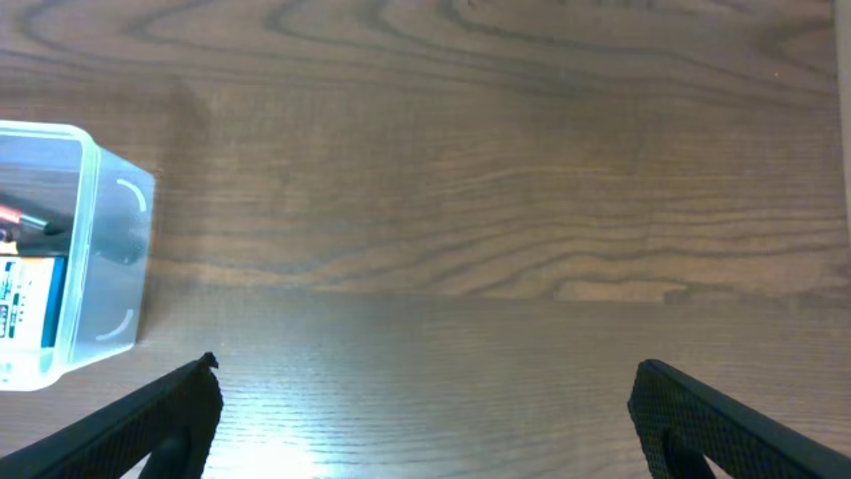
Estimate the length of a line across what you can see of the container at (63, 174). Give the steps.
Physical size ≈ 17.1 cm
Edges: (77, 128), (77, 367)
Size in the image = 367 - 128 = 239 px
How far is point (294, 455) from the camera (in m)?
0.376
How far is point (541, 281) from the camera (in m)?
0.395
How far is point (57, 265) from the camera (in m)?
0.372
